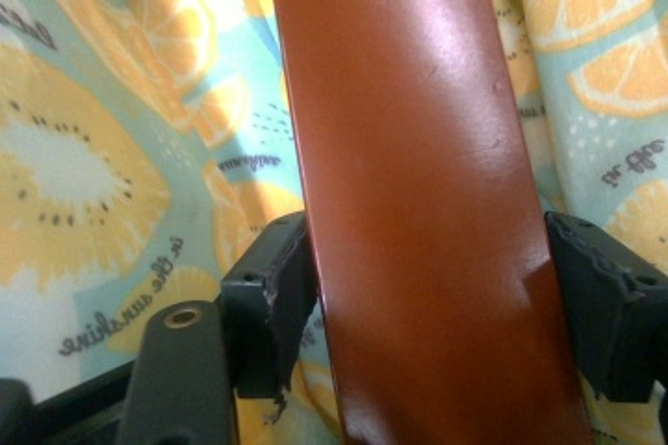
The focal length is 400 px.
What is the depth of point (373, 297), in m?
0.086
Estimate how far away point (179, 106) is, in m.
0.130
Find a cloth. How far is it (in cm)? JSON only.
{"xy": [145, 171], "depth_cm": 9.6}
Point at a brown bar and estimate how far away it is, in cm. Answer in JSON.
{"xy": [455, 375], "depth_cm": 8.4}
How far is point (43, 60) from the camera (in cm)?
8.0
